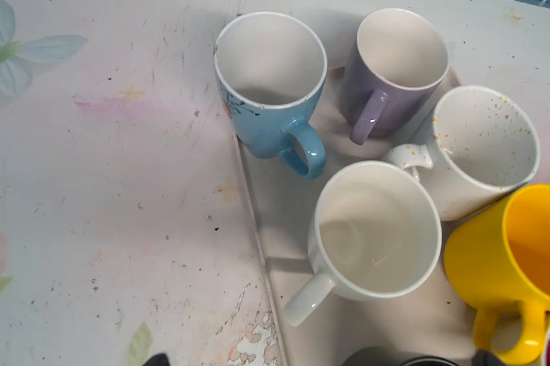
Compute the lateral displacement of the handle at x=375, y=105 from the center of the fingertips. 4.6 cm to the right
What's the vertical misalignment between the gripper heading and the handle at x=375, y=105, seen in the wrist cam? 0.8 cm up
How far should the hand move laterally to line up with the tray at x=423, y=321? 9.2 cm to the right
